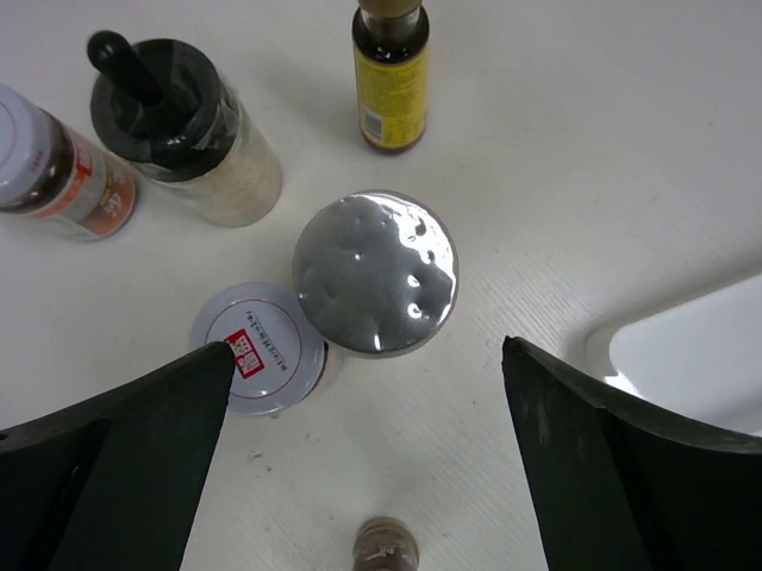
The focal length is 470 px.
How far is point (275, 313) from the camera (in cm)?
21.1
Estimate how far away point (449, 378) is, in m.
0.298
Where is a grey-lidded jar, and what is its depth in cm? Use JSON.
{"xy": [375, 271], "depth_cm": 15.6}
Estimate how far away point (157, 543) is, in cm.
10.1
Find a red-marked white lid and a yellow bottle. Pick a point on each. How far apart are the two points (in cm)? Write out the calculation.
Red-marked white lid: pixel (248, 350), depth ≈ 21.0 cm
Yellow bottle: pixel (392, 77), depth ≈ 22.8 cm
Gap in the image plane ≈ 14.5 cm
Depth gap = 22.8 - 21.0 = 1.8 cm
Straight-line distance = √(gap in the image plane² + depth gap²) = √(14.5² + 1.8²) = 14.6 cm
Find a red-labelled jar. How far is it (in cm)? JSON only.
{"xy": [54, 167], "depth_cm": 23.9}
